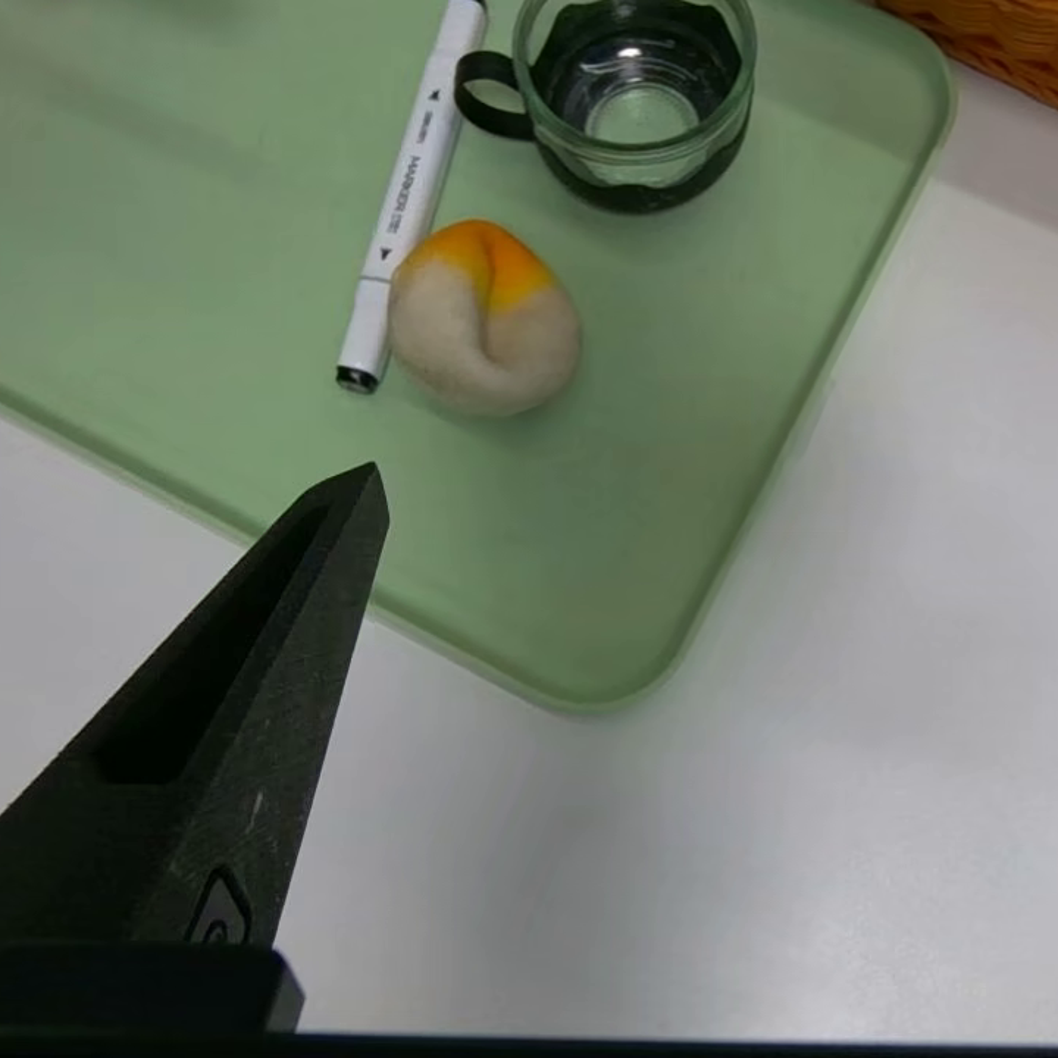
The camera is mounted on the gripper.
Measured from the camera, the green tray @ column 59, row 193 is 14 in away.
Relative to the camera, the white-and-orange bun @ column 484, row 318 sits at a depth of 12 in.
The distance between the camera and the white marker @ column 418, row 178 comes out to 13 in.
